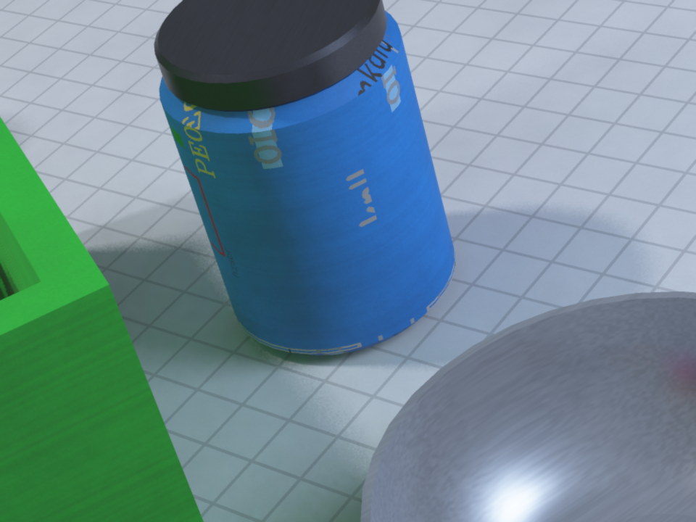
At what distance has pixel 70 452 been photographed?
453 mm

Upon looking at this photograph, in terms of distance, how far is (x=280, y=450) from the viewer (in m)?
0.63

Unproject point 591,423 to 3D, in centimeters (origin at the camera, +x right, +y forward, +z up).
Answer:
(7.9, 57.4, -5.2)

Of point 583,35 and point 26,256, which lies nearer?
point 26,256

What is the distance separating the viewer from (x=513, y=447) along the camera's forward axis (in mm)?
570

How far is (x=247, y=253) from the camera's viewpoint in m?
0.64

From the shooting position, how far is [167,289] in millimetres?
722

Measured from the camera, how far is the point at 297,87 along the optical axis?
0.59 meters

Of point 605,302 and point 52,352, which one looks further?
point 605,302

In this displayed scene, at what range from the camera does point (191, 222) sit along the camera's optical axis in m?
0.76

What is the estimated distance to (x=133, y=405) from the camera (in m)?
0.45

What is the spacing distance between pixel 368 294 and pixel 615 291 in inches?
3.63

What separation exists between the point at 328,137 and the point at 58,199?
9.05 inches

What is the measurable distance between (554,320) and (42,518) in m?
0.19

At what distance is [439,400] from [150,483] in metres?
0.12

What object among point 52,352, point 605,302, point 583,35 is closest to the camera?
point 52,352

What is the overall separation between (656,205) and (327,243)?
0.14 meters

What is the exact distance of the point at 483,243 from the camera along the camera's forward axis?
697mm

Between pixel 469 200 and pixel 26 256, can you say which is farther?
pixel 469 200

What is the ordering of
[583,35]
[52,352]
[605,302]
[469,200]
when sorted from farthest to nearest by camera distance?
[583,35], [469,200], [605,302], [52,352]

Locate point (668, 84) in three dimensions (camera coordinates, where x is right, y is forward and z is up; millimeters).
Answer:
(136, 755, 75)

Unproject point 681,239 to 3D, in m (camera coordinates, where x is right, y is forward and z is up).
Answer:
(0.126, 0.670, 0.008)

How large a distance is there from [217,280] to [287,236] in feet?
0.33
